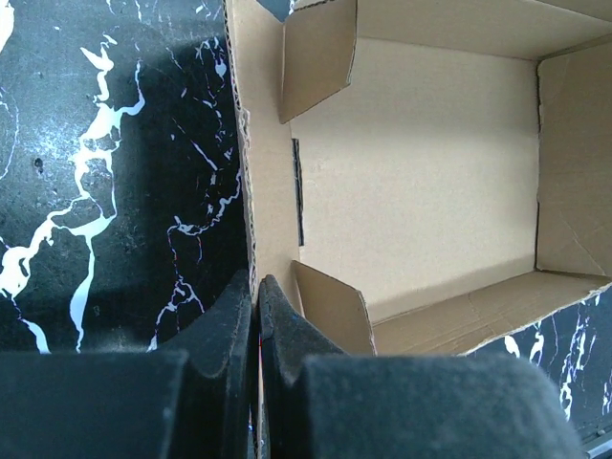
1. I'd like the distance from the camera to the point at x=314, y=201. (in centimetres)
The depth is 23.6 centimeters.
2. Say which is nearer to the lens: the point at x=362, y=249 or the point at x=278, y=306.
Pretty sure it's the point at x=278, y=306.
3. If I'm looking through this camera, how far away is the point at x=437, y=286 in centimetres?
Approximately 29.7 centimeters.
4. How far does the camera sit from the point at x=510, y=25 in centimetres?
About 27.0 centimeters from the camera.
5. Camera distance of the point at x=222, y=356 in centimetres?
I'd say 7.4 centimeters.
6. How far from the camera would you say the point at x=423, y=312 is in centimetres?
About 28.5 centimeters.
